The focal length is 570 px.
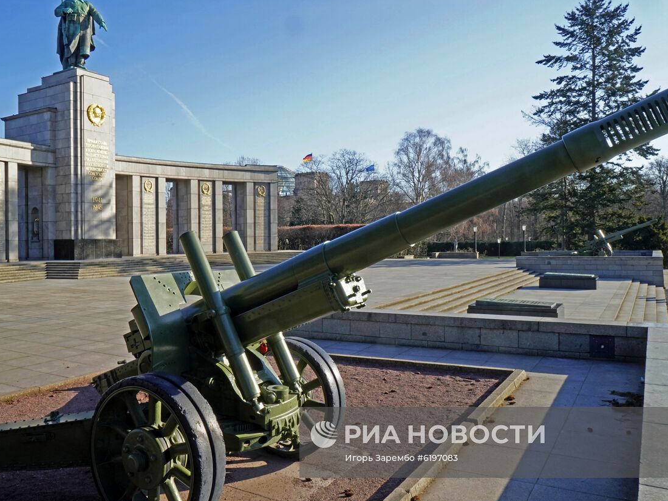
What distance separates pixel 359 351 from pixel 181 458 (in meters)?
6.13

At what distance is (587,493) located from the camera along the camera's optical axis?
13.8 ft

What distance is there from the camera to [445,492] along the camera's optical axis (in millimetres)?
4181

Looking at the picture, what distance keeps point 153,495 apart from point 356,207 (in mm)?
56463

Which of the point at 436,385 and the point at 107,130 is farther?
the point at 107,130

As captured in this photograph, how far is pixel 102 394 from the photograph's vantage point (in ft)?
14.2

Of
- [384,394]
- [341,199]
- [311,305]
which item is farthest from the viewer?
[341,199]

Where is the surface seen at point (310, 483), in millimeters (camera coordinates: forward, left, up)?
(4495, 191, -1838)

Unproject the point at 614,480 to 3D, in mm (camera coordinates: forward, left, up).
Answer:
(4449, -2111, -1736)

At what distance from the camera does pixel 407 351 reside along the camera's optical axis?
9.74m

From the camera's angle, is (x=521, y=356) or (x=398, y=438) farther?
(x=521, y=356)

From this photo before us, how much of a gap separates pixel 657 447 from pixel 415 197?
5609 cm

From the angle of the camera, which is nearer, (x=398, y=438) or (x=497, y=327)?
(x=398, y=438)

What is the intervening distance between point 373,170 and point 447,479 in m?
52.7

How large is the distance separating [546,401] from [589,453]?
1647mm

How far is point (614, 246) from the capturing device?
134 feet

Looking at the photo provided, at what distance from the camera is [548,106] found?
39870mm

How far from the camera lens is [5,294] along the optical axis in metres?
18.6

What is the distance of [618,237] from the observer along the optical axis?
3279 centimetres

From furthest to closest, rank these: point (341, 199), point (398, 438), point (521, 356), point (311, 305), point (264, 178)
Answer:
point (341, 199) → point (264, 178) → point (521, 356) → point (398, 438) → point (311, 305)

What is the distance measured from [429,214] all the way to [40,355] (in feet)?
25.4

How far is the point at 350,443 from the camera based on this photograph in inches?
213

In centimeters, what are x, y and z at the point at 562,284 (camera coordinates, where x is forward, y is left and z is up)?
(2119, -821, -123)
